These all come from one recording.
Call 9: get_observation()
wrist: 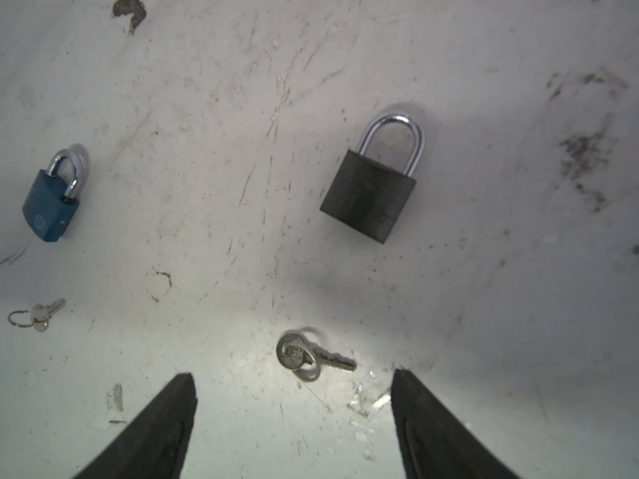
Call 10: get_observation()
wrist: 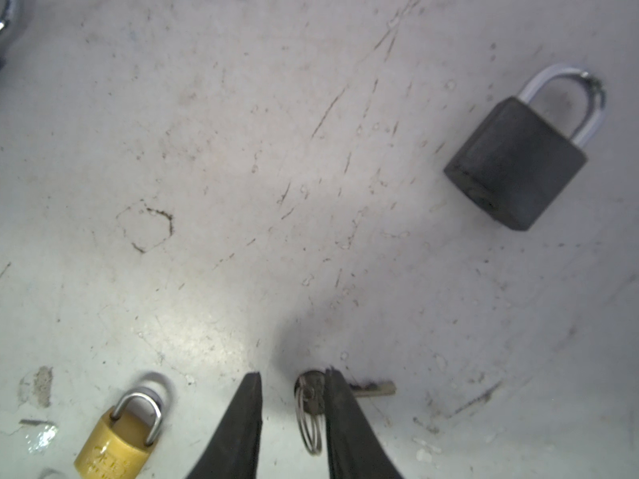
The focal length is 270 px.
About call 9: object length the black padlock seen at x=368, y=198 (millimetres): 53
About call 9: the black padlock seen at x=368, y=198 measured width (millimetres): 31
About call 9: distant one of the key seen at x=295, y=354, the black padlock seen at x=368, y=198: key
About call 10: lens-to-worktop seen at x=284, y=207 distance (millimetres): 106
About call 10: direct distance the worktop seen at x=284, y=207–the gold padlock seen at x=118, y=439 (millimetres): 109
